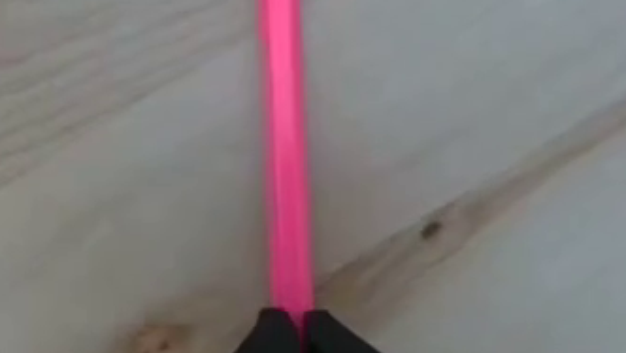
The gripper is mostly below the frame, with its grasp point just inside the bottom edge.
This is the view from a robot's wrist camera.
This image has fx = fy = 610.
(1) Looking at the wrist camera feed, what's the up/down separation between the red pencil at x=281, y=116 and the gripper's pointing line, in millimeters?
Solution: up 38mm
(2) How far ahead of your fingertips is the red pencil at x=281, y=116, counting only the way the gripper faces, in millimeters?
Solution: approx. 12mm
(3) What lateral offset separates the red pencil at x=281, y=116 from the gripper's fingertips, in millimeters?
Solution: left 4mm
